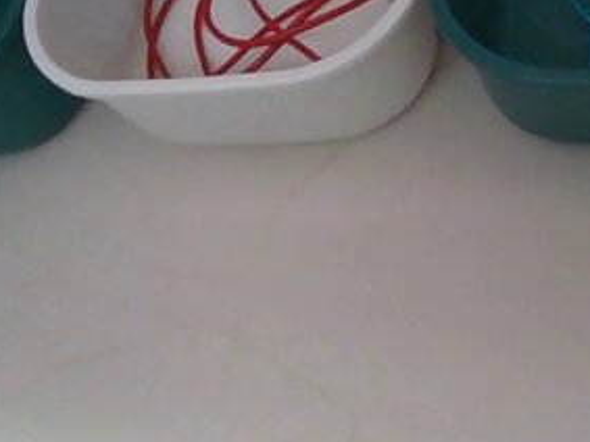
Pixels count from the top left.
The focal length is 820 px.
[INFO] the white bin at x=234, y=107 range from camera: 12in
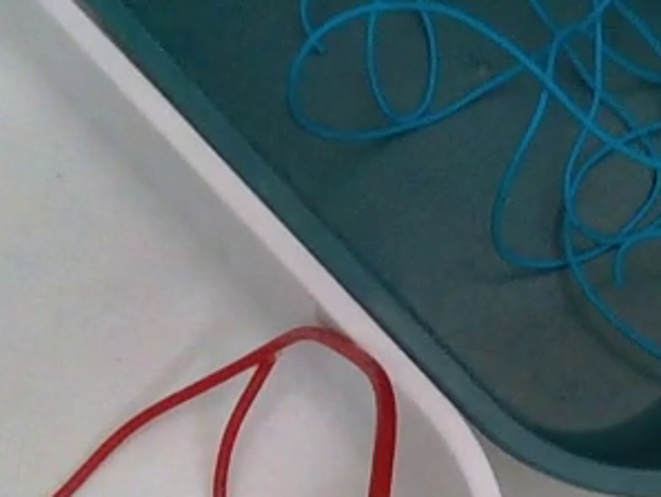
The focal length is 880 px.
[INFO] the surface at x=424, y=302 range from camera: 9in
